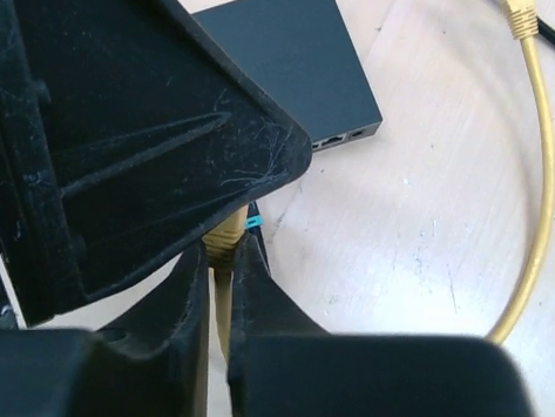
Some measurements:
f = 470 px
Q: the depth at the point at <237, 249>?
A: 13.0 centimeters
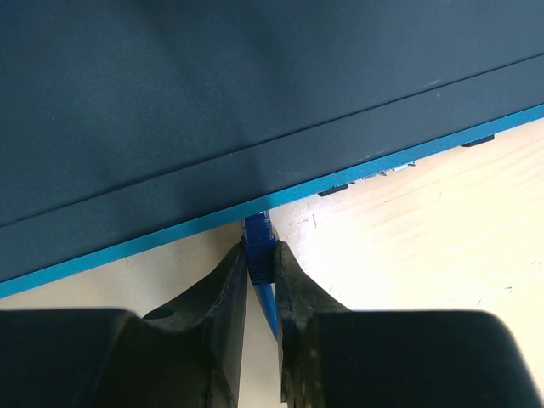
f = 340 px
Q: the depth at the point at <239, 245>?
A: 13.5 centimeters
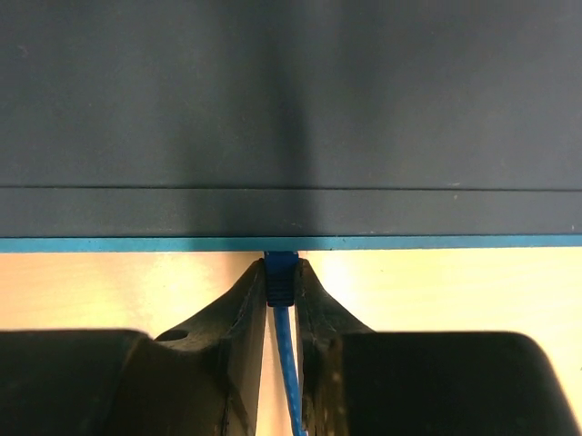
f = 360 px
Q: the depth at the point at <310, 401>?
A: 6.2 centimeters
